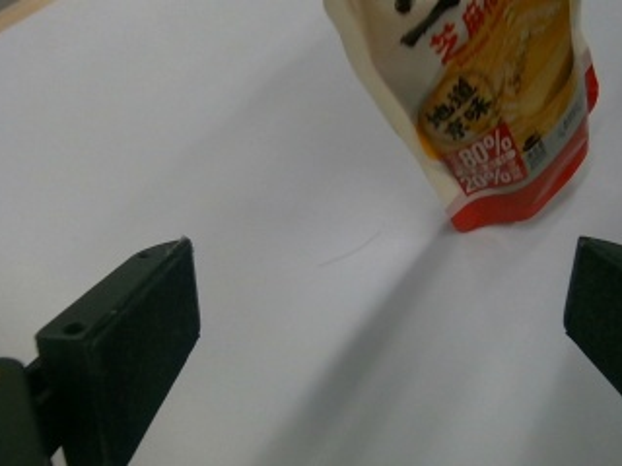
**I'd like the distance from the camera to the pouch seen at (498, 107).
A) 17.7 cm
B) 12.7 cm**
B)

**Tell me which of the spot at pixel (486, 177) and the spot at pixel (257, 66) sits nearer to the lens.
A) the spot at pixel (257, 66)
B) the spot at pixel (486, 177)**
B)

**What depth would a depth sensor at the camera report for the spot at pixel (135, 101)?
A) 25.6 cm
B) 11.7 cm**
A)

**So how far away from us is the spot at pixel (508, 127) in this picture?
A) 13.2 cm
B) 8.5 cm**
A)

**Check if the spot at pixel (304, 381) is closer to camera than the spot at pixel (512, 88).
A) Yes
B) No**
B)

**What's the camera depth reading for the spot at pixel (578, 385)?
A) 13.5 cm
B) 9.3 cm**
A)

